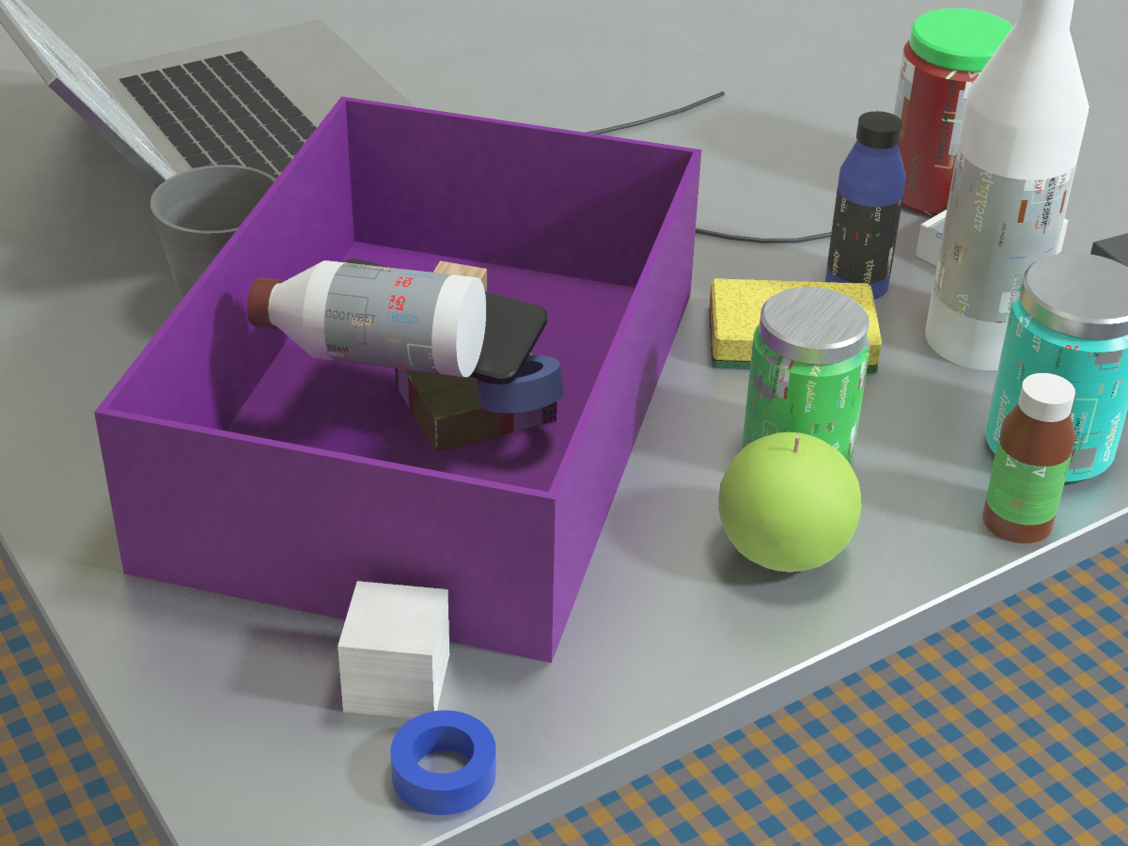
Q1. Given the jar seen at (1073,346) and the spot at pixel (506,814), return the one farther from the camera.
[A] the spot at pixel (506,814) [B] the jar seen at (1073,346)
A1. [B] the jar seen at (1073,346)

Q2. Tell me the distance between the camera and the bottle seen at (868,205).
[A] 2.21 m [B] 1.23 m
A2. [B] 1.23 m

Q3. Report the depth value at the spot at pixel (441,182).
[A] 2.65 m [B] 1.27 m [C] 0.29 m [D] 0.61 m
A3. [B] 1.27 m

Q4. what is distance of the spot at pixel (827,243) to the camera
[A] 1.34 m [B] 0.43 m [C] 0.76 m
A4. [A] 1.34 m

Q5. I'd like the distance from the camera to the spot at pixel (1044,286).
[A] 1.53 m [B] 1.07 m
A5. [B] 1.07 m

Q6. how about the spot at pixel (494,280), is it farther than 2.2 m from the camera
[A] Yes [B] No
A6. [B] No

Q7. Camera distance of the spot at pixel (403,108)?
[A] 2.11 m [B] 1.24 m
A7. [B] 1.24 m

